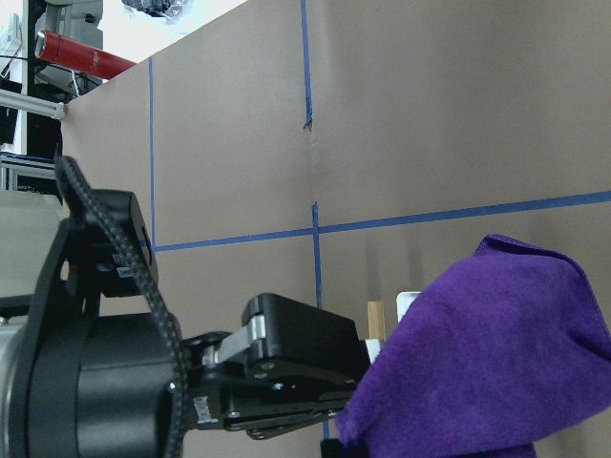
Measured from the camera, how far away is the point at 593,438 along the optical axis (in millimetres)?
422

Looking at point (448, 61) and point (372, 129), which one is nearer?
point (448, 61)

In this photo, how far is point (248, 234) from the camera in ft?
2.380

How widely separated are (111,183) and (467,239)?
2.667ft

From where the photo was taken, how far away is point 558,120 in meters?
0.454

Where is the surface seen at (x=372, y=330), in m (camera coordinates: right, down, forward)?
(0.064, 0.099, 0.425)

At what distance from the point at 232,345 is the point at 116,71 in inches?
42.90

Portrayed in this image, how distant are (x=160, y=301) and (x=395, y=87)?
1.547 ft

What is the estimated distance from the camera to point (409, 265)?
549 millimetres

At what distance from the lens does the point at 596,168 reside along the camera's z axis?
43.2cm

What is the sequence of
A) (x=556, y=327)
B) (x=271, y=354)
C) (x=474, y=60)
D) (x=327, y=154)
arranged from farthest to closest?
1. (x=327, y=154)
2. (x=474, y=60)
3. (x=556, y=327)
4. (x=271, y=354)

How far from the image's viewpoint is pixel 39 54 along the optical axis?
988 mm

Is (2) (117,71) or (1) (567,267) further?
(2) (117,71)

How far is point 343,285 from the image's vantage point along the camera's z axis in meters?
0.608

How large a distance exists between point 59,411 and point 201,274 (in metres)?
0.622

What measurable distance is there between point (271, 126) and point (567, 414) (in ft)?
1.894

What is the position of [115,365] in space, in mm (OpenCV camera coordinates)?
(-83, 60, 190)

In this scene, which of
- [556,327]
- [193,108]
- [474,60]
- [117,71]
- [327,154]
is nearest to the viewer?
[556,327]

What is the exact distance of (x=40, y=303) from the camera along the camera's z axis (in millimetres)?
196

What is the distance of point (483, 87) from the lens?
503 mm

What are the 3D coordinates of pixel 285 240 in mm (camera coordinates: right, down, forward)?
(-32, 20, 675)

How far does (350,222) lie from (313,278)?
0.101m
